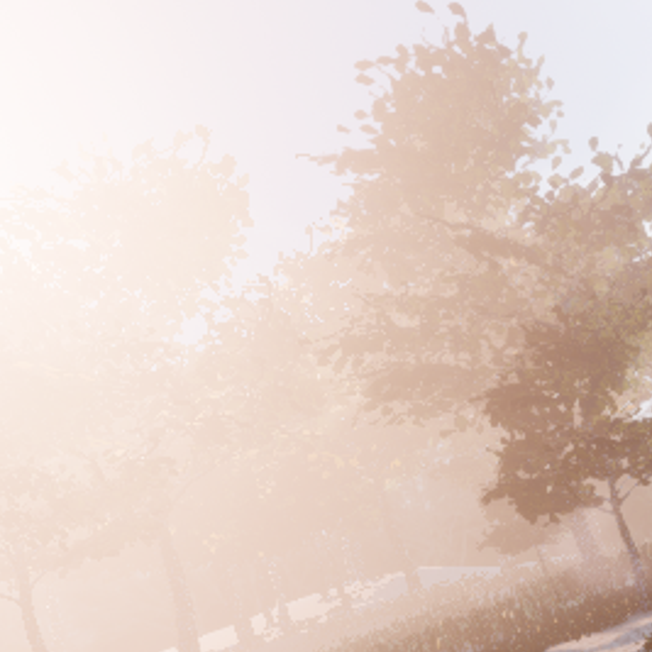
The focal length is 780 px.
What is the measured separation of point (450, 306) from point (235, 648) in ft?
170

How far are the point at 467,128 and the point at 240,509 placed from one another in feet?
147

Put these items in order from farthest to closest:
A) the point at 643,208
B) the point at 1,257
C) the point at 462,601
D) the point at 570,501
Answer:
the point at 1,257 → the point at 462,601 → the point at 643,208 → the point at 570,501

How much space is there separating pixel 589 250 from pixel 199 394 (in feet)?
94.3

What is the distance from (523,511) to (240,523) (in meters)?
52.3

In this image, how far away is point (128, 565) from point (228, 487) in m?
11.5

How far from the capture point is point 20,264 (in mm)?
50043

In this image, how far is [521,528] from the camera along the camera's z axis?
41139 mm

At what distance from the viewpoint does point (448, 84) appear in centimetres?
3798

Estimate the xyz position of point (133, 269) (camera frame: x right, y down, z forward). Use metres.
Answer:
(-11.83, -3.04, 53.79)

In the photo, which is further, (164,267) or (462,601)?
(164,267)

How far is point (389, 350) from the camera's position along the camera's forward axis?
3424 centimetres

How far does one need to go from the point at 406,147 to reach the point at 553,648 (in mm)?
26897

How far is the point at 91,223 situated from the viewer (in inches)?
2105

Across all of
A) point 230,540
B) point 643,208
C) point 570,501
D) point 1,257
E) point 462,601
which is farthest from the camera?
point 230,540

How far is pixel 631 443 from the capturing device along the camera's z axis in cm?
1906

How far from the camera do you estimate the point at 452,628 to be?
29.5 m

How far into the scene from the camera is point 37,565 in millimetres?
48650

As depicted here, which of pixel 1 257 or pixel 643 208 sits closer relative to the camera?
pixel 643 208

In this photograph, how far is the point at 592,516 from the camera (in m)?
58.3

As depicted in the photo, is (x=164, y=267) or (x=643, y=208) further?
(x=164, y=267)

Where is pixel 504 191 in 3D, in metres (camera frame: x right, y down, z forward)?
(8.85, -6.29, 38.67)

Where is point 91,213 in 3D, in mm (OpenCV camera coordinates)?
(-13937, -6326, 53034)
